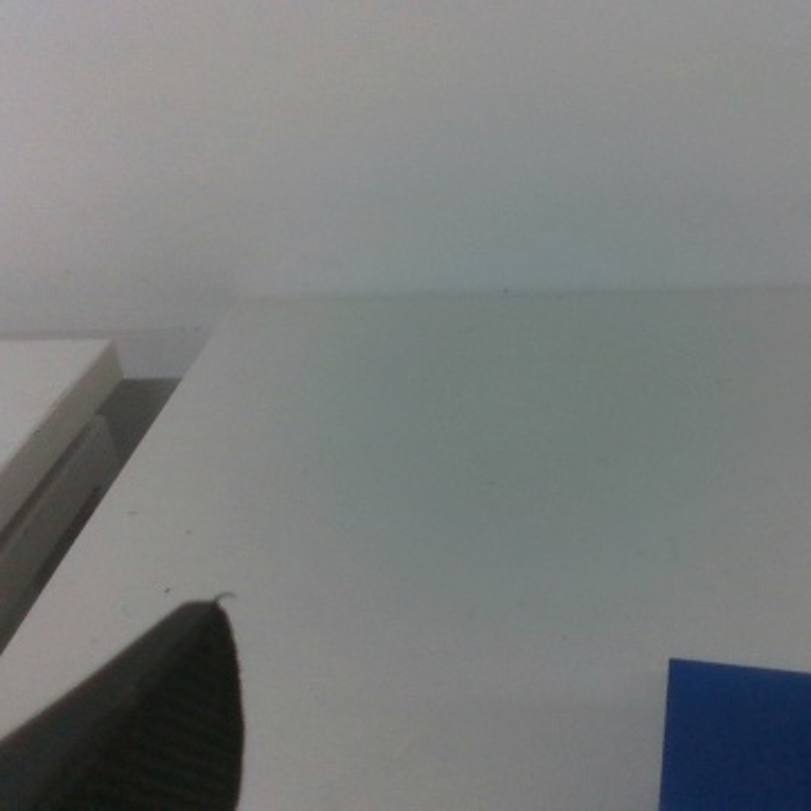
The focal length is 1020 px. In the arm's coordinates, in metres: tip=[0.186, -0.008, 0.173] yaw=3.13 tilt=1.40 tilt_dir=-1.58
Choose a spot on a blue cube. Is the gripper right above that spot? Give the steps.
Blue cube: at (762, 737)
Going straight down, the gripper lands: below the image
Gap right in the image ≈ 0.061 m
Gap up in the image ≈ 0.098 m
Image right, in the arm's axes = (cos(yaw), sin(yaw)) = (cos(3.13), sin(3.13)) = (-1.000, 0.012)
Image up, in the arm's axes = (-sin(yaw), cos(yaw)) = (-0.012, -1.000)
Move = gap right * image right + gap up * image up = 0.061 * (-1.000, 0.012) + 0.098 * (-0.012, -1.000) = (-0.062, -0.097) m
New position = tip + move = (0.186, -0.008) + (-0.062, -0.097) = (0.124, -0.105) m
Distance to move = sqrt((-0.062)^2 + (-0.097)^2) = 0.115 m
Lined up (within 0.02 m)? 0.115 >= 0.02, so no
